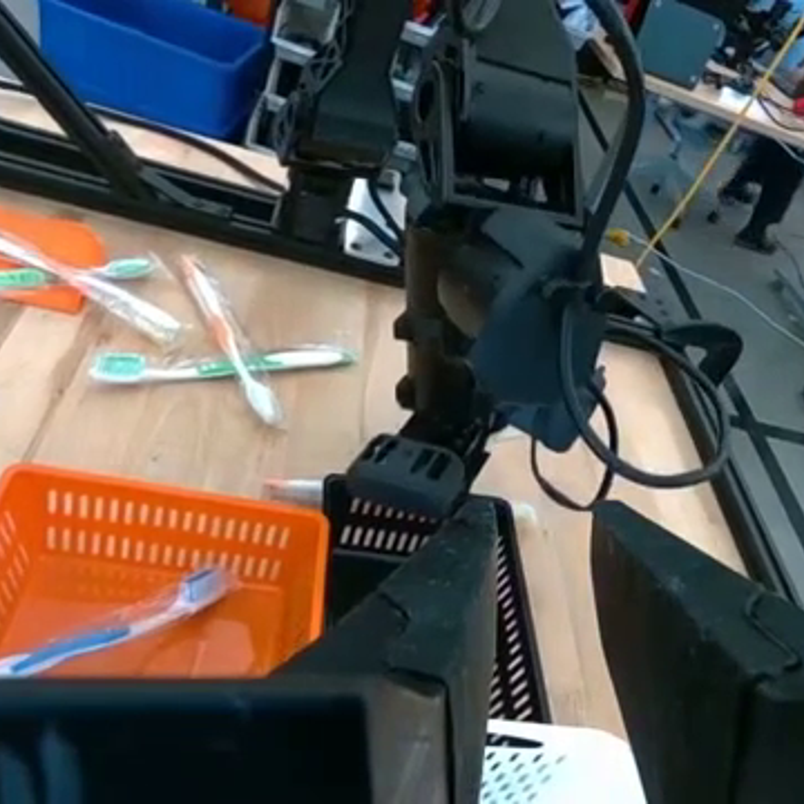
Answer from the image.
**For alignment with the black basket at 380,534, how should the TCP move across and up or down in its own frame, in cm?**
6.3 centimetres left, then 16.4 centimetres down.

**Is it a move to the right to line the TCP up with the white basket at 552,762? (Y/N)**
Y.

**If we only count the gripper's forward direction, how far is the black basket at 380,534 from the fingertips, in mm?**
Approx. 274 millimetres.

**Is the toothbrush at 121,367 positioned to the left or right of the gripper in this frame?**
Left.

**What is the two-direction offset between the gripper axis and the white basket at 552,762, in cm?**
2.3 centimetres right, then 18.5 centimetres down.

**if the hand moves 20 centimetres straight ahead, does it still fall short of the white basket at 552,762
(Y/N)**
N.

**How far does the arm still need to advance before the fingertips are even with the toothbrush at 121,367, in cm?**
Approx. 35.2 centimetres.

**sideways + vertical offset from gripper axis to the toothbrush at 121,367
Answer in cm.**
23.9 centimetres left, then 8.6 centimetres down.

